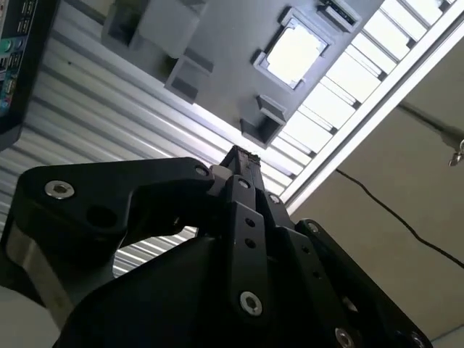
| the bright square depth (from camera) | 28.7 centimeters |
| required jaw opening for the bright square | 4.2 centimeters |
